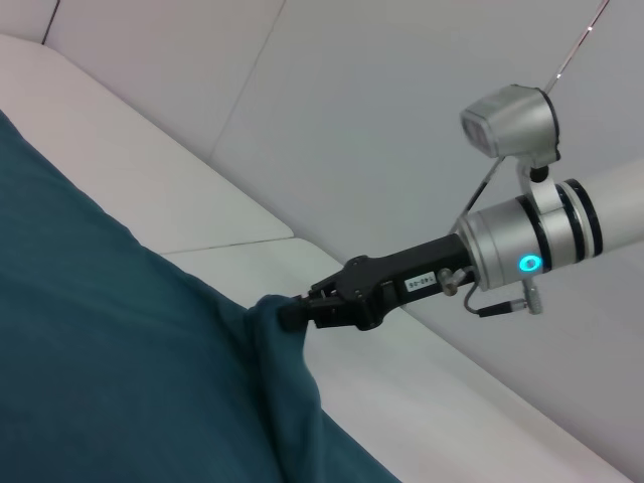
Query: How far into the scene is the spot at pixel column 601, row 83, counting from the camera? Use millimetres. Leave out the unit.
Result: 704
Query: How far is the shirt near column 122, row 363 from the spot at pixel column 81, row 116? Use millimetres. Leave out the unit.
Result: 539
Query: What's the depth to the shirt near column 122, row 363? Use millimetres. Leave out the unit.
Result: 436
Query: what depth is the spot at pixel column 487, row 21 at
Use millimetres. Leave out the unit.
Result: 756
